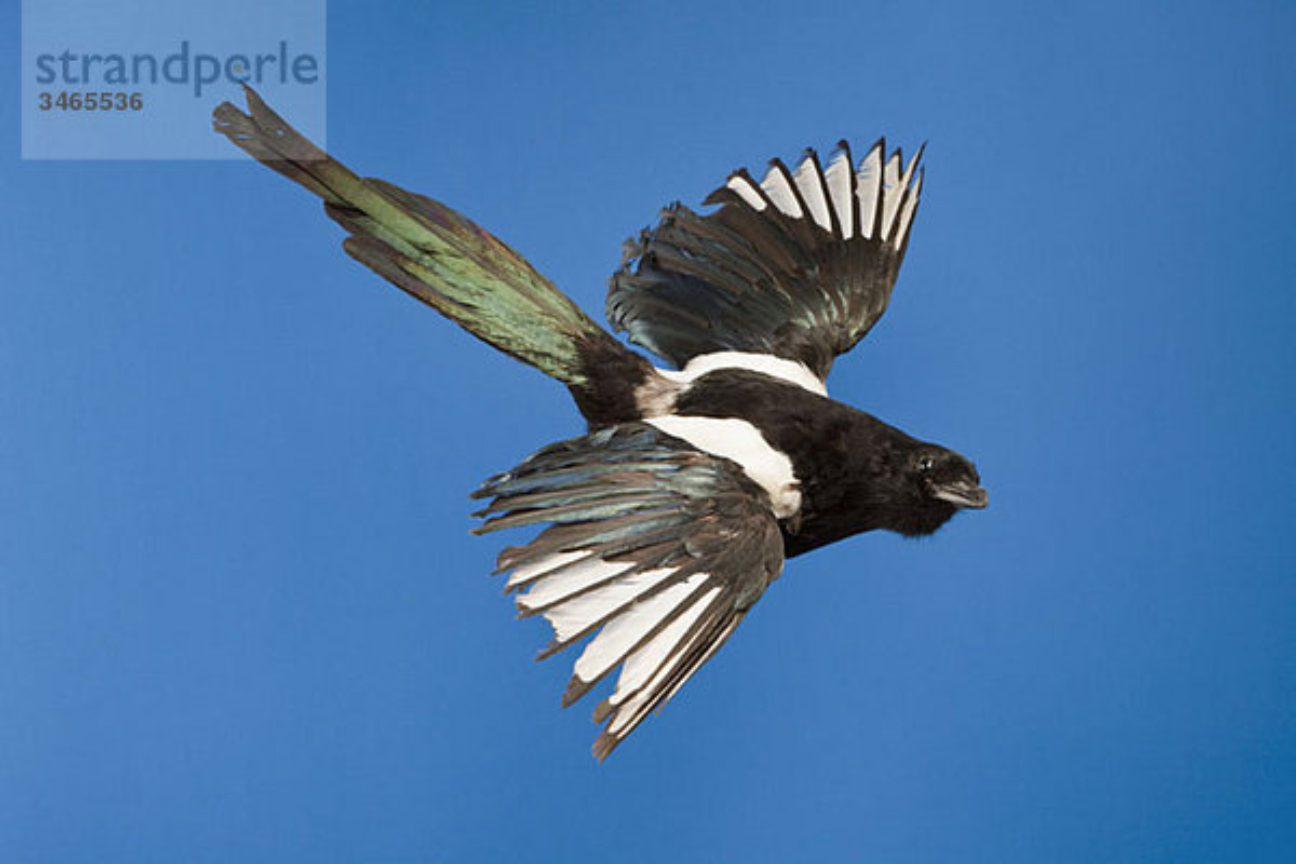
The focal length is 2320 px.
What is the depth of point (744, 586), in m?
1.07
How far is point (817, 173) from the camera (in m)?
1.34
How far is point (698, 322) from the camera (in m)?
1.33
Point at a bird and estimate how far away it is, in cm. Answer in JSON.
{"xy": [687, 417], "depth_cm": 121.6}
